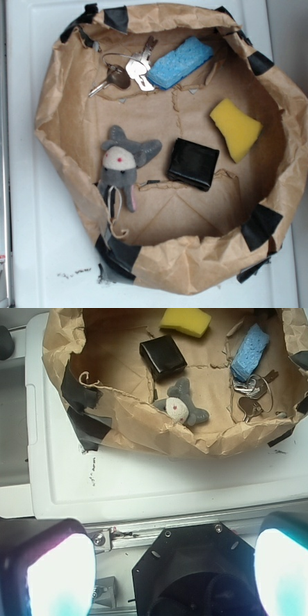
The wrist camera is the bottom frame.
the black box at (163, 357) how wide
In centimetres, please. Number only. 4.0
